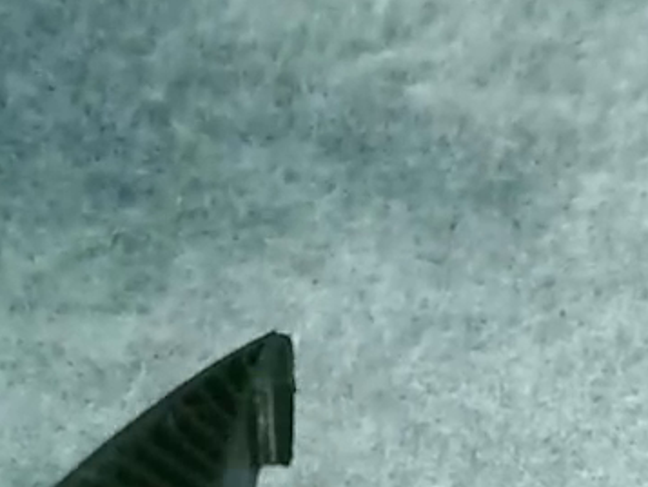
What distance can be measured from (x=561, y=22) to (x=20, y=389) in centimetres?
12.1

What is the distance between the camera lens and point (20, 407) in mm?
161

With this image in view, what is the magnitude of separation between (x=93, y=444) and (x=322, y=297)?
0.175 ft

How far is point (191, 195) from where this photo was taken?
0.492 ft

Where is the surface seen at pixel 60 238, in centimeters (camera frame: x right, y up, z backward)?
(-4.8, 0.1, -15.3)

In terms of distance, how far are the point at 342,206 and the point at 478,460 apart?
58 mm

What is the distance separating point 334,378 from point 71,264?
5.4cm

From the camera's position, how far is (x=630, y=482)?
0.540ft

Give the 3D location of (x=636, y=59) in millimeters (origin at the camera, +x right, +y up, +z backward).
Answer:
(56, 33, -142)

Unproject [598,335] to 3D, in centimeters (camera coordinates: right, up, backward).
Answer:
(5.3, -1.8, -15.7)

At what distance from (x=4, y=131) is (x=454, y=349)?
0.092 metres

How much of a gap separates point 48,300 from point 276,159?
5.0cm

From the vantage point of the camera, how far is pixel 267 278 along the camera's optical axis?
0.154m

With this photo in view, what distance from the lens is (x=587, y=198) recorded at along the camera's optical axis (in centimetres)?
15.0

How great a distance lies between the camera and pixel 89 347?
158 mm

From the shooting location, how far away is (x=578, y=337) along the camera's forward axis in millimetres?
157

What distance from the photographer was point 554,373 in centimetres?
15.9

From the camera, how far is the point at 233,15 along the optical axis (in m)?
0.142
